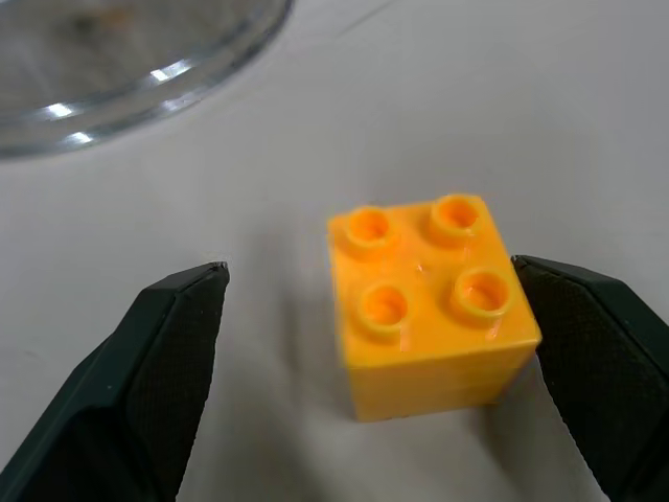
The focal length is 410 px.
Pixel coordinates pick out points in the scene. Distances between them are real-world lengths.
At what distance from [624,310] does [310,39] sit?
0.626 ft

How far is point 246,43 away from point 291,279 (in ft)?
0.44

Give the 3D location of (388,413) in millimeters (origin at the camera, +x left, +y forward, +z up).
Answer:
(-12, 90, -35)

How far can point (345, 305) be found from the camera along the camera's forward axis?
7.7 centimetres

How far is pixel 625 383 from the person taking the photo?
62mm

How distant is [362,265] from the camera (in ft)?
0.27

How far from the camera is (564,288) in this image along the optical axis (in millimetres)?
80

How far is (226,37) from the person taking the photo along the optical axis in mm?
184

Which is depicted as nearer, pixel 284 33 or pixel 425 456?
pixel 425 456

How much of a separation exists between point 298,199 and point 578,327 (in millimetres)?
92

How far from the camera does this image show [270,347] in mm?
107

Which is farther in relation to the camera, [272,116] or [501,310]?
[272,116]

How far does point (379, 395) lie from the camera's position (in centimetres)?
8.2

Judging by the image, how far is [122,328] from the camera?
6.6 centimetres

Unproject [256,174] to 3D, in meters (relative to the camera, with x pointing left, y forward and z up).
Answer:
(0.029, 0.152, 0.029)

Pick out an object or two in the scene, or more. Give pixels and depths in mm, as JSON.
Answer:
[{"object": "orange-yellow cube", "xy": [430, 302], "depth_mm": 75}]

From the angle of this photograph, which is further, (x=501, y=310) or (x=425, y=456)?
(x=425, y=456)

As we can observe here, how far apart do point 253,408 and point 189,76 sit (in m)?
0.14
